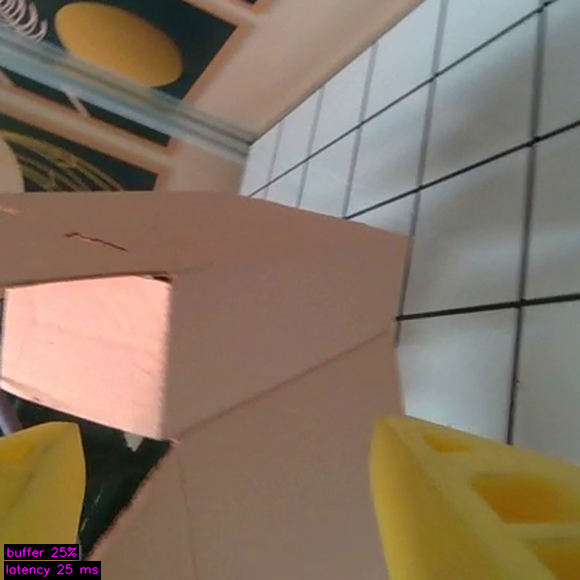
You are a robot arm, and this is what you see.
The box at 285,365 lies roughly 8.0 centimeters from the fingertips.
